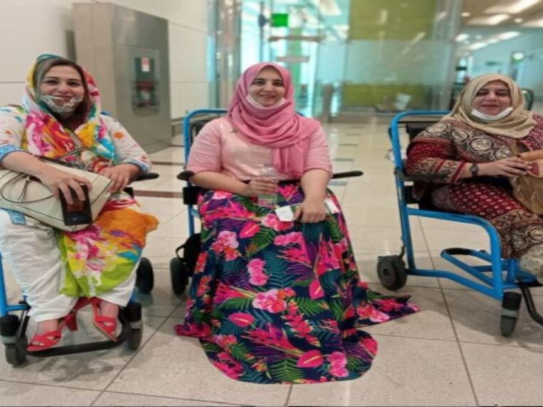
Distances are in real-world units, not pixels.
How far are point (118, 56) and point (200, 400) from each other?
4960 millimetres

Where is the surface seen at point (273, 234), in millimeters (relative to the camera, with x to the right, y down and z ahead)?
(9, 116, 1856)

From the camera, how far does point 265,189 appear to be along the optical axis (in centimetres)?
193

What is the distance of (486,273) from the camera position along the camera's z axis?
2.58m

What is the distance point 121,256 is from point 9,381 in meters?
0.54

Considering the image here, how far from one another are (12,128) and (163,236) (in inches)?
59.2

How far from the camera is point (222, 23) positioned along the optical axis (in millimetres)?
9608

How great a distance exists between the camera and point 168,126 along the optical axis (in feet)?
23.3

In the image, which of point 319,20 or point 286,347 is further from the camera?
point 319,20

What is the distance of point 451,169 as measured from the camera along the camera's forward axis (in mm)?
2085

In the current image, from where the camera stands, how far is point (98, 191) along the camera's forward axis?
1.75m

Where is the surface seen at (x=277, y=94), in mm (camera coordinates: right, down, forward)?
(25, -461, 2069)

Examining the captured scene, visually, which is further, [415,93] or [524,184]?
[415,93]

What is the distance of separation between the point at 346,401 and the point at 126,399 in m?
0.70

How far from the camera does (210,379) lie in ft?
5.46

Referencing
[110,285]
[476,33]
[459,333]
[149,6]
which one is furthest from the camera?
[476,33]

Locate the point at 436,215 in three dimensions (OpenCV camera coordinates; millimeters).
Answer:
(741, 56, 2216)

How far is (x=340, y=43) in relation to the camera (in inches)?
496

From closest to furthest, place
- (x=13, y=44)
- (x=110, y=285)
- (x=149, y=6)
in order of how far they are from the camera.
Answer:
(x=110, y=285) → (x=13, y=44) → (x=149, y=6)

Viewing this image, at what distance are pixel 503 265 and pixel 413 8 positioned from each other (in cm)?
1163

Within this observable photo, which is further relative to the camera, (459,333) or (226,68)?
(226,68)

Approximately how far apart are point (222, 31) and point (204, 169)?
8.29m

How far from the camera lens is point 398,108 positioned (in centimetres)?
1276
